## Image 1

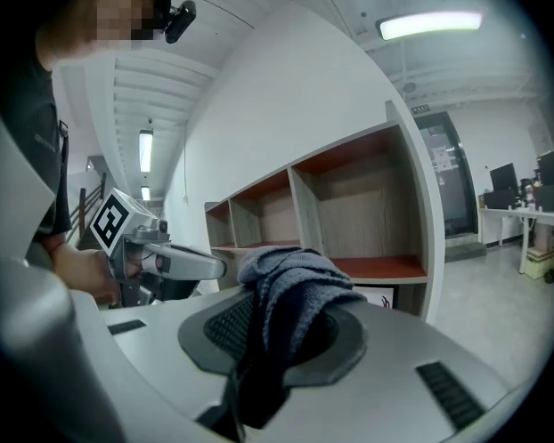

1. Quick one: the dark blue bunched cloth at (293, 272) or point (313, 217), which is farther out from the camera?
Point (313, 217).
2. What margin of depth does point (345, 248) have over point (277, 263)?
27cm.
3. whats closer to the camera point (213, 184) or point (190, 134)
Point (213, 184).
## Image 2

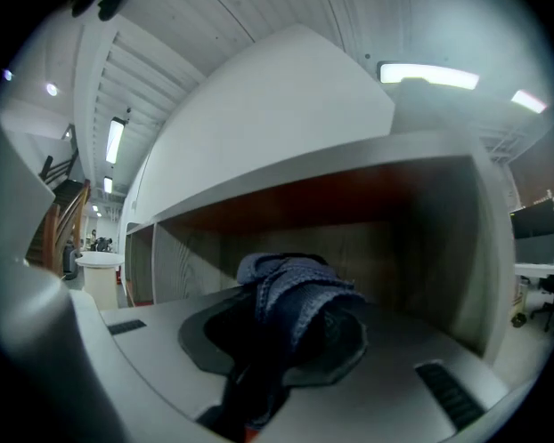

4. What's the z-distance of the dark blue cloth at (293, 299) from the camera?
8cm.
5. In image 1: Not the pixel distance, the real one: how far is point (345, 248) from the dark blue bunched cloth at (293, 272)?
34cm.
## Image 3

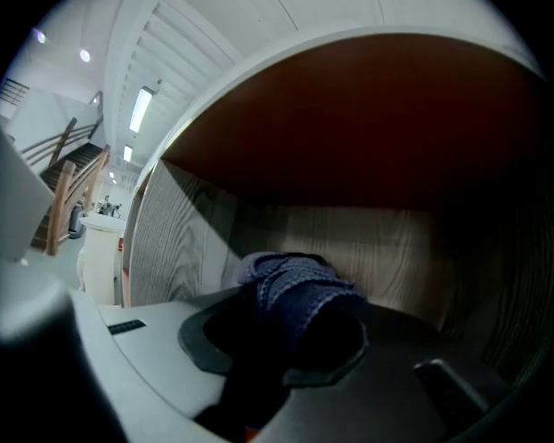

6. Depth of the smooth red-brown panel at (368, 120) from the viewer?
4cm.
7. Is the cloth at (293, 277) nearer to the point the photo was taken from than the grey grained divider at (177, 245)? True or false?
True.
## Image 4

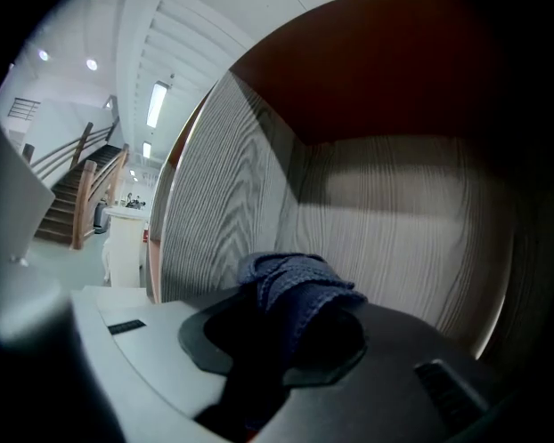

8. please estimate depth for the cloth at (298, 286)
8cm.
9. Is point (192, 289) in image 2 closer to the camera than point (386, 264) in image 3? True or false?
False.
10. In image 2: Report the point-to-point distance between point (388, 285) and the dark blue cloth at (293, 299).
13cm.
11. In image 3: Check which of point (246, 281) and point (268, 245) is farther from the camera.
Point (268, 245).
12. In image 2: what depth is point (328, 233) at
17cm.
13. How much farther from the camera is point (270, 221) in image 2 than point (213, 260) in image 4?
5cm.
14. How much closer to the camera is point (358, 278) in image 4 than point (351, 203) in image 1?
24cm.
